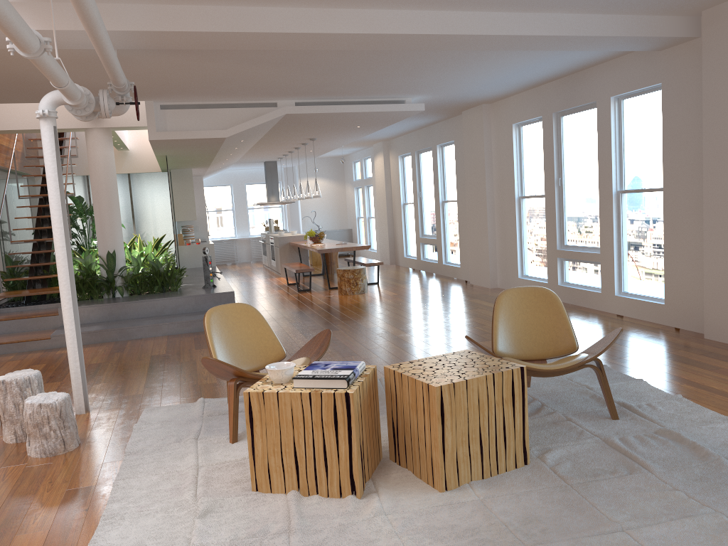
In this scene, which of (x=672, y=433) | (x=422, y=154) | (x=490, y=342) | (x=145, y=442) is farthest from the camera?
(x=422, y=154)

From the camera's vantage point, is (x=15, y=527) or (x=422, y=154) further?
(x=422, y=154)

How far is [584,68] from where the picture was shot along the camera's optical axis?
6976 millimetres

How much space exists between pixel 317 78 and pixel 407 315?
2953 mm

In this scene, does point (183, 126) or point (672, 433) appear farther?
point (183, 126)

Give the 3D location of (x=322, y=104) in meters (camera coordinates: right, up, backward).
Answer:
(-0.52, 2.12, -7.92)

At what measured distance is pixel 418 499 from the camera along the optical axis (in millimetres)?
2915

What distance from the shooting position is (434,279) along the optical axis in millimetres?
11018

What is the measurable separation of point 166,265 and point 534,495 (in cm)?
701

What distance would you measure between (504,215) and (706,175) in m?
3.80

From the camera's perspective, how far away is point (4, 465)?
368cm

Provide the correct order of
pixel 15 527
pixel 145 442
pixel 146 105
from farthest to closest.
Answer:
pixel 146 105 > pixel 145 442 > pixel 15 527

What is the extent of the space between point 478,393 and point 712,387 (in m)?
2.17

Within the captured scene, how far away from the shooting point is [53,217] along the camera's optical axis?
173 inches

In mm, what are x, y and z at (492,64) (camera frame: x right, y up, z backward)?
(1308, 2127, -6427)

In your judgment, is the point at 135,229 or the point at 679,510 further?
the point at 135,229

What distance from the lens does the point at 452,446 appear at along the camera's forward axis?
297 cm

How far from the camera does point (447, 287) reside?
9.85 metres

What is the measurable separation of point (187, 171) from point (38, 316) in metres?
5.12

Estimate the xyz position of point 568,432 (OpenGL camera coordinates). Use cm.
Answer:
(117, -91, -361)

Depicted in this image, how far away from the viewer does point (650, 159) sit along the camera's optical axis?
635 centimetres

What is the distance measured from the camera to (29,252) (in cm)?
884

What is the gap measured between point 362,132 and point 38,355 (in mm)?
5809
